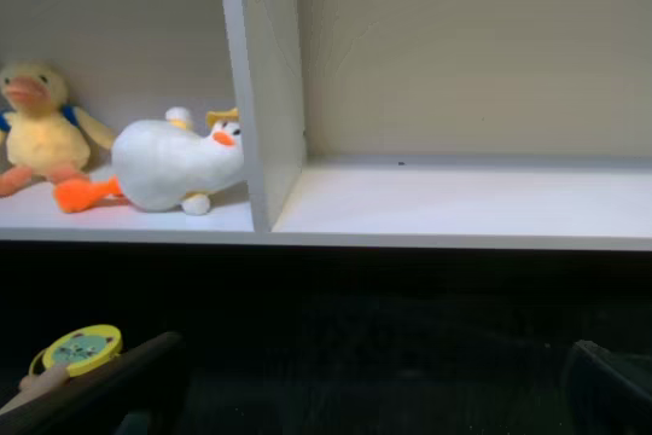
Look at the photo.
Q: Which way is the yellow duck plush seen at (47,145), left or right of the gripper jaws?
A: left
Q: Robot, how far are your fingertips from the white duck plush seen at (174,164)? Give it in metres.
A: 0.263
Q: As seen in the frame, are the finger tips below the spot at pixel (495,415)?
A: no
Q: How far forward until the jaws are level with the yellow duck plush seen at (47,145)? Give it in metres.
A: 0.270
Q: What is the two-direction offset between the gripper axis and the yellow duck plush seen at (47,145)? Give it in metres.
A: left 0.307, down 0.035
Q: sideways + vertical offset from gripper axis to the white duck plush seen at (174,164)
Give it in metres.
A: left 0.158, down 0.031
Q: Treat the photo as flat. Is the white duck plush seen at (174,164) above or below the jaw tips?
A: above
